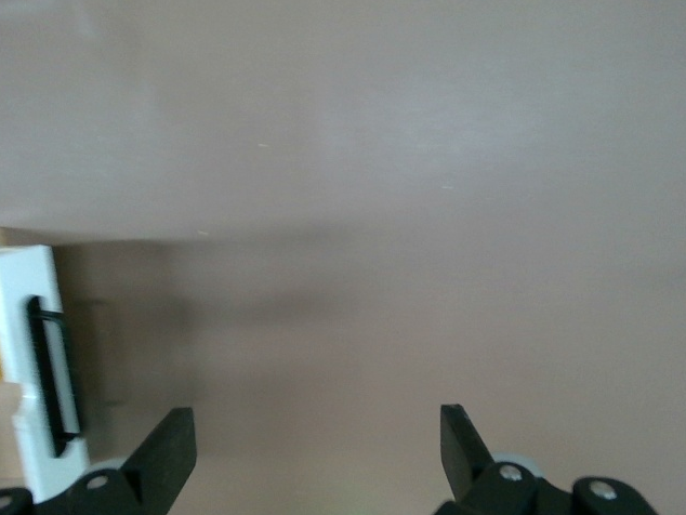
Report the depth value at the panel @ (x=29, y=356).
(A) 75.6 cm
(B) 46.5 cm
B
Depth estimate for the spot at pixel (x=316, y=357), please.
(A) 115.7 cm
(B) 62.2 cm
B
Estimate depth: the spot at pixel (x=66, y=268).
(A) 96.5 cm
(B) 62.6 cm
(C) 148.9 cm
(D) 40.6 cm
B
Tell me the distance between the camera and the spot at pixel (x=53, y=261).
(A) 62.4 cm
(B) 31.1 cm
(C) 44.0 cm
A
Measure the straight-line distance from the spot at pixel (x=306, y=111) to the panel @ (x=29, y=356).
(A) 43.7 cm
(B) 81.2 cm
A
What depth does the camera see the spot at pixel (x=274, y=289) at?
(A) 124.7 cm
(B) 60.7 cm
B
Tell me how far into the scene the spot at pixel (x=73, y=237) sits, measured from the camera.
(A) 61.6 cm
(B) 103.4 cm
A
What's the z-distance of the spot at pixel (x=106, y=119) from the camera?
(A) 28.2 cm
(B) 13.7 cm
(C) 57.8 cm
(D) 118.6 cm
C
